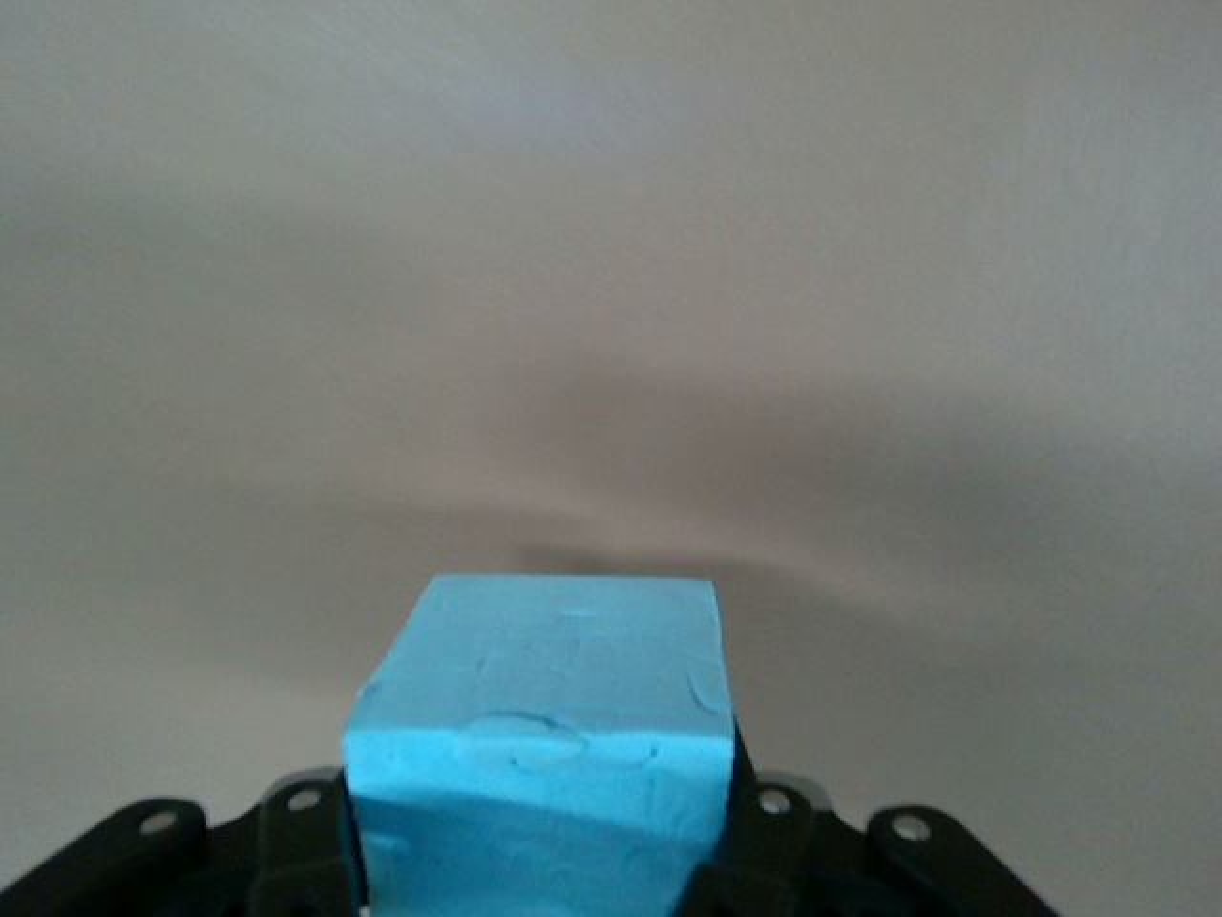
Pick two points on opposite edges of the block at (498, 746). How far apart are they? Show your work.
Actual size ≈ 6.0 cm
Edge pixels: (342, 746), (732, 746)
Size in pixels = 732 − 342 = 390 px
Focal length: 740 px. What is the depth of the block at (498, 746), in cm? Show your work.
Distance = focal length × actual size ÷ size in pixels = 740 × 6.0 ÷ 390 = 11.4 cm
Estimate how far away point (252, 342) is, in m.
0.205
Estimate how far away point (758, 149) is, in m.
0.180
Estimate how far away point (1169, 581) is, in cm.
20.5
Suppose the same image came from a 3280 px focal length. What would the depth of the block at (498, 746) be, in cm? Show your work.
Distance = focal length × actual size ÷ size in pixels = 3280 × 6.0 ÷ 390 = 50.5 cm
